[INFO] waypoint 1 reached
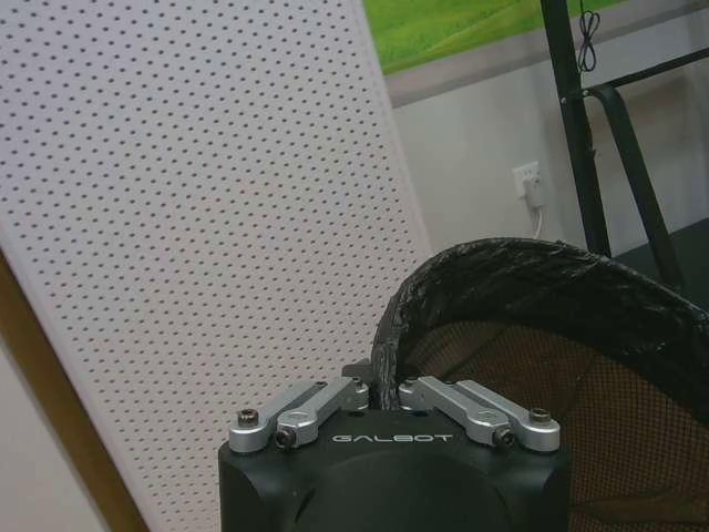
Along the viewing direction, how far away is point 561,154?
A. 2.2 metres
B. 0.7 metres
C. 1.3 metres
C. 1.3 metres
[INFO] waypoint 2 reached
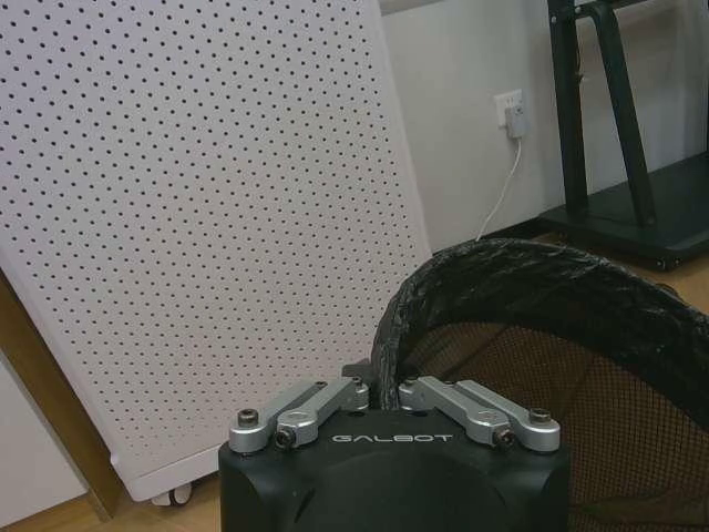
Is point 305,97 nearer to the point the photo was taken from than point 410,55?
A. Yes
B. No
A. Yes
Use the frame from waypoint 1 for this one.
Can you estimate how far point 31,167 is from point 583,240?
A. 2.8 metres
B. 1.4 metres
B. 1.4 metres
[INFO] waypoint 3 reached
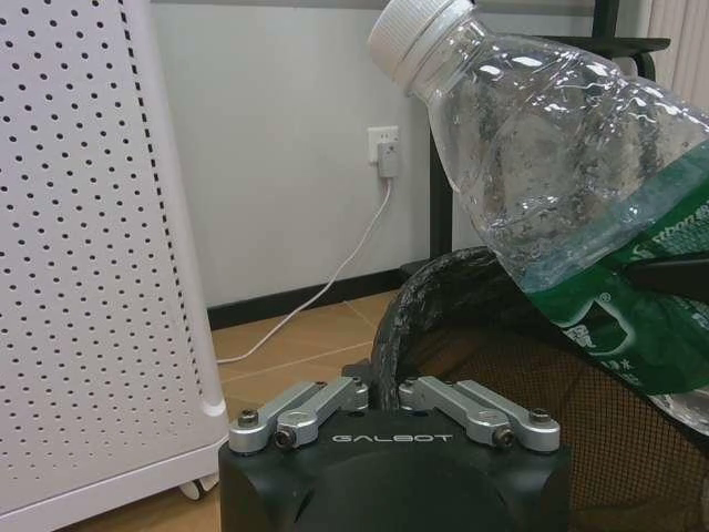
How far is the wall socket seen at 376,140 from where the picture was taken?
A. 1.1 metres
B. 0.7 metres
A. 1.1 metres
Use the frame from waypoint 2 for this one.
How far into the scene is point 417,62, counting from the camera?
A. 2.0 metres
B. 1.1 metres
B. 1.1 metres
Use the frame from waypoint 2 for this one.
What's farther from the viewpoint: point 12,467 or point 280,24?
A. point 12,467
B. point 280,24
A. point 12,467
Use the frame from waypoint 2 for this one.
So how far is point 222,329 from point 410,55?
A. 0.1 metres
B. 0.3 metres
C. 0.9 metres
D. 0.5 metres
C. 0.9 metres
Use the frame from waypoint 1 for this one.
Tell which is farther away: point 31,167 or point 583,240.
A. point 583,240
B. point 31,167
A. point 583,240
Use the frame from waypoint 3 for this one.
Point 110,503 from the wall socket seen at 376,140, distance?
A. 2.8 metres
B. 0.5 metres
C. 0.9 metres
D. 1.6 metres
C. 0.9 metres
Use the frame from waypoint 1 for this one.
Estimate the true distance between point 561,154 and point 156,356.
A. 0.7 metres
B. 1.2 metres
B. 1.2 metres
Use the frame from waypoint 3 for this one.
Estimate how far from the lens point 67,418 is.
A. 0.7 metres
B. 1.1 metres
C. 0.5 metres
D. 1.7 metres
C. 0.5 metres
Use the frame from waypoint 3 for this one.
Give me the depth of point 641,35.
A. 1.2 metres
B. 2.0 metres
A. 1.2 metres
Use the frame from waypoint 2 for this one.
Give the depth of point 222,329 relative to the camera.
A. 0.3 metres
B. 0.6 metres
B. 0.6 metres
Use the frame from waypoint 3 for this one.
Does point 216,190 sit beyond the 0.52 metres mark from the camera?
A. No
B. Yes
B. Yes
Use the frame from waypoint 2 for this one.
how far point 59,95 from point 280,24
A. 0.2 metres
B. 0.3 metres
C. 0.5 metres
B. 0.3 metres
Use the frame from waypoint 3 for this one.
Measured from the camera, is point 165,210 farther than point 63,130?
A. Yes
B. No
A. Yes
